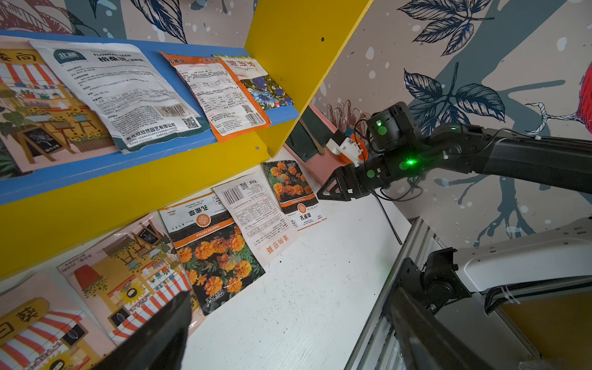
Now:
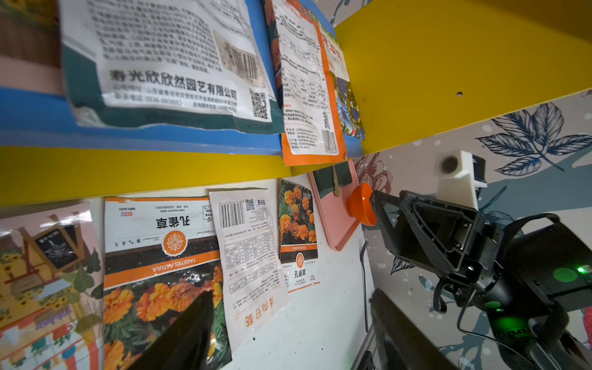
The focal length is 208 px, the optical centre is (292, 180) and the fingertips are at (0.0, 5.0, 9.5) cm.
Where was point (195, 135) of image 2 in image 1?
[162, 146]
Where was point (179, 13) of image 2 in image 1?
[138, 109]
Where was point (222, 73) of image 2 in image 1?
[163, 119]
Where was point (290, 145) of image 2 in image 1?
[220, 132]
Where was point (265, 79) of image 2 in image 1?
[190, 110]
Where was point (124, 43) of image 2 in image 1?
[126, 128]
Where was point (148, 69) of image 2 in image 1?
[135, 132]
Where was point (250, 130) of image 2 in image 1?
[189, 135]
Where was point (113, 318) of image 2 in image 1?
[185, 260]
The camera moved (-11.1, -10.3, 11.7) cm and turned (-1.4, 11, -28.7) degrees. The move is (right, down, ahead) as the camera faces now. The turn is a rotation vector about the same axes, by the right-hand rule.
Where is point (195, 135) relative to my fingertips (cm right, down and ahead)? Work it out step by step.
Match in image 1: (162, 146)
Lens distortion: small
Corrected for the turn = (162, 146) rotated by (1.4, -11, 28.7) degrees = (140, 58)
Parallax in y = 58 - 135 = -77 px
Pixels from centre = 58 - 180 = -122 px
Depth = (focal length * move down - pixels from centre * move ahead) / parallax = (208 * (-10.3) - (-122) * 11.7) / (-77) = (-2142.4 - (-1427.4)) / (-77) = -715 / (-77) = 9.3 cm
Right of the camera = (x - centre x) * depth / focal length = (195 - 292) * 9.3 / 208 = -4.3 cm
Down from the camera = (y - centre y) * depth / focal length = (135 - 180) * 9.3 / 208 = -2.0 cm
From the fingertips = (right, down, depth) - fingertips = (-4.3, -2.0, 9.3) - (0.0, 5.0, 9.5) = (-4.3, -7.0, -0.2) cm
Between the fingers? no
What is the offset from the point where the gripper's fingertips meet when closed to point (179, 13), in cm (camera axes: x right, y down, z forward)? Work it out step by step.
Match in image 1: (138, 109)
Lens distortion: small
Corrected for the turn = (138, 109) rotated by (1.4, -11, 28.7) degrees = (133, 3)
Parallax in x = 133 - 179 = -46 px
Pixels from centre = 133 - 292 = -159 px
Depth = (focal length * move right - pixels from centre * move ahead) / parallax = (208 * (-11.1) - (-159) * 11.7) / (-46) = (-2308.8 - (-1860.3)) / (-46) = -448.5 / (-46) = 9.8 cm
Right of the camera: about -5.3 cm
Down from the camera: about -7.4 cm
From the fingertips = (right, down, depth) - fingertips = (-5.3, -7.4, 9.8) - (0.0, 5.0, 9.5) = (-5.3, -12.4, 0.3) cm
Between the fingers? no
